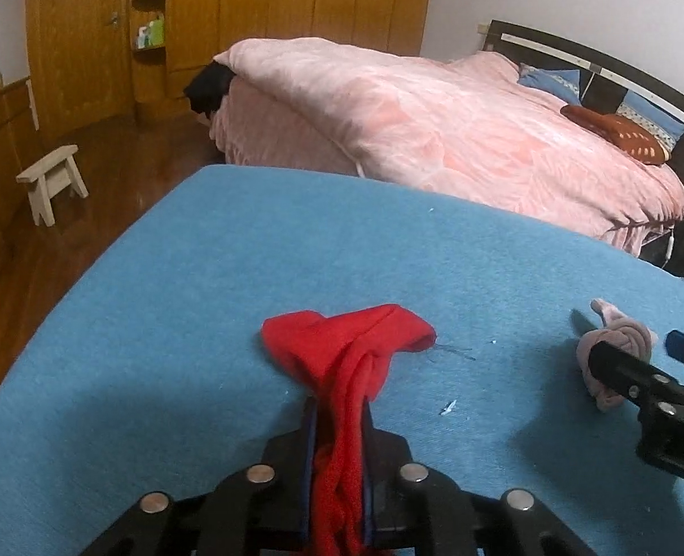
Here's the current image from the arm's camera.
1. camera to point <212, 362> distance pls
Its depth is about 14.8cm.
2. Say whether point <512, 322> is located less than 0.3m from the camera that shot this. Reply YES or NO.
YES
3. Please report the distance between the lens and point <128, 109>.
Looks like 239.5cm.
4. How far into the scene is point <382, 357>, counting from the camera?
Roughly 14.1cm from the viewpoint.
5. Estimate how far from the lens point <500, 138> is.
Point <500, 138> sits about 46.8cm away.
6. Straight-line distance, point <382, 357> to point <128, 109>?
Somewhere around 334.6cm.
